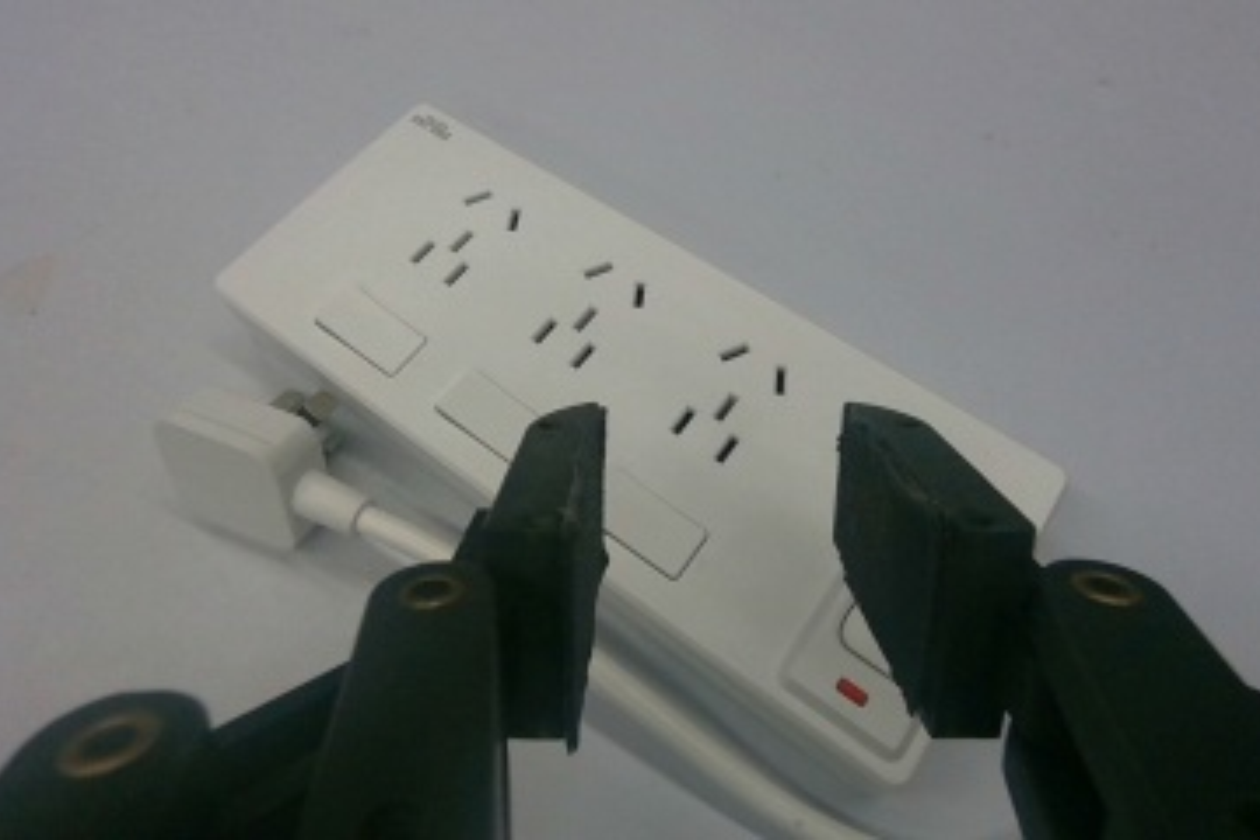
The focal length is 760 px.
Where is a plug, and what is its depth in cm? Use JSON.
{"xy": [239, 446], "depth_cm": 17.1}
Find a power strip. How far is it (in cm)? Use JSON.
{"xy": [481, 306], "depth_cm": 20.0}
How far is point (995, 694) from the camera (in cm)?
7.8
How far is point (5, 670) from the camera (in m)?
0.19
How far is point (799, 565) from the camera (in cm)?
16.9
